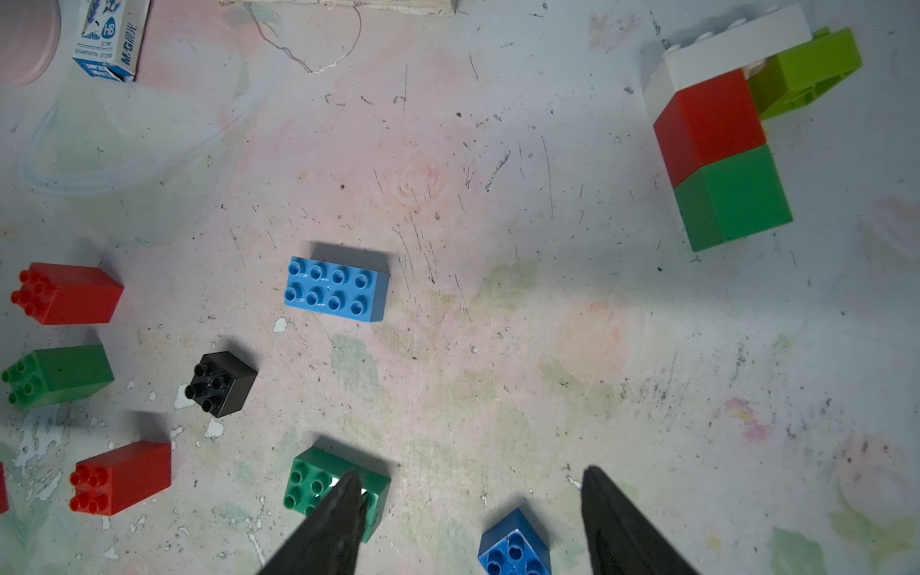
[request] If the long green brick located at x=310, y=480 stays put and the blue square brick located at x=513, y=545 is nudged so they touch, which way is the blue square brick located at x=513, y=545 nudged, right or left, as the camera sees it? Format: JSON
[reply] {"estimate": "left"}
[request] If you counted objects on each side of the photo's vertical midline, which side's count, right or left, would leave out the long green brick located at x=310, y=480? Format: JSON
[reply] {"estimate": "right"}
